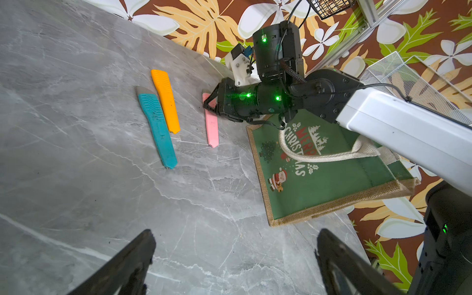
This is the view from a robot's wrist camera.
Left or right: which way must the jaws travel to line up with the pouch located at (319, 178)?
Right.
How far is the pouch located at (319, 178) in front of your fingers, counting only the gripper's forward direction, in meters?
0.187 meters.
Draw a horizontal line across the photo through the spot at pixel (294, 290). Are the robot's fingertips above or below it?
Above.
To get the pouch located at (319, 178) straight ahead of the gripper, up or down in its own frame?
Down.
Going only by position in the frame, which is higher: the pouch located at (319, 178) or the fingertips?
The pouch located at (319, 178).
